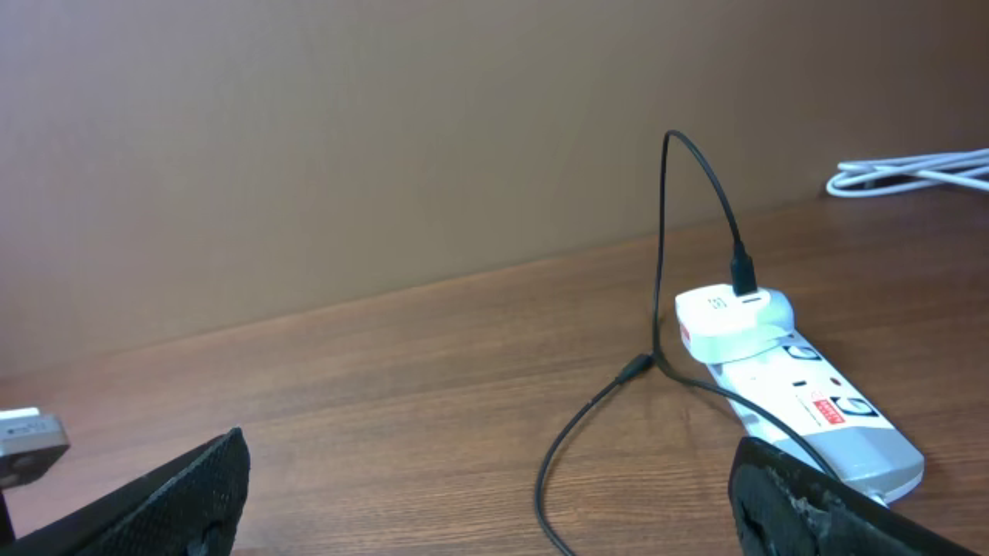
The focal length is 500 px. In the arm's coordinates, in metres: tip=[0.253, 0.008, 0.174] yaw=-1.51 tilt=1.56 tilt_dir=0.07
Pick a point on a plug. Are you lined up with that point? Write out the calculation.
Plug: at (634, 368)
Spot straight below the gripper: below the picture
Error right in the picture ~ 0.066 m
Error up in the picture ~ 0.253 m
Picture right, in the arm's axes = (cos(yaw), sin(yaw)) = (cos(-1.51), sin(-1.51)) = (0.061, -0.998)
Picture up, in the arm's axes = (-sin(yaw), cos(yaw)) = (0.998, 0.061)
Move = error right * picture right + error up * picture up = 0.066 * (0.061, -0.998) + 0.253 * (0.998, 0.061) = (0.257, -0.050) m
Goal = tip + move = (0.253, 0.008) + (0.257, -0.050) = (0.510, -0.042) m
Distance to move = sqrt(0.257**2 + (-0.050)**2) = 0.262 m
Lined up (within 0.02 m)? 0.262 >= 0.02, so no
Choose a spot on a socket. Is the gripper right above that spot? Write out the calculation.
Socket: at (804, 393)
Spot straight below the gripper: below the picture
Error right in the picture ~ 0.150 m
Error up in the picture ~ 0.170 m
Picture right, in the arm's axes = (cos(yaw), sin(yaw)) = (cos(-1.51), sin(-1.51)) = (0.061, -0.998)
Picture up, in the arm's axes = (-sin(yaw), cos(yaw)) = (0.998, 0.061)
Move = error right * picture right + error up * picture up = 0.150 * (0.061, -0.998) + 0.170 * (0.998, 0.061) = (0.179, -0.139) m
Goal = tip + move = (0.253, 0.008) + (0.179, -0.139) = (0.432, -0.131) m
Distance to move = sqrt(0.179**2 + (-0.139)**2) = 0.227 m
Lined up (within 0.02 m)? 0.227 >= 0.02, so no
